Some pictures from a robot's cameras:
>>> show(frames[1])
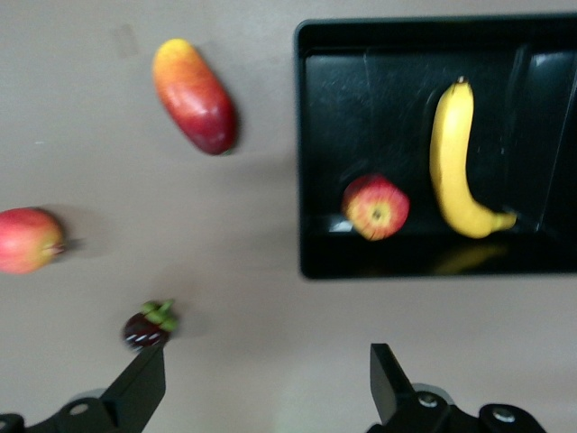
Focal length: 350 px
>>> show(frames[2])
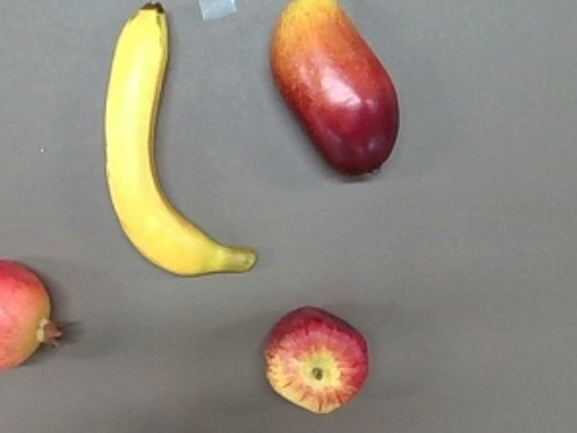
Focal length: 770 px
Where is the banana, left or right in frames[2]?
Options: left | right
left
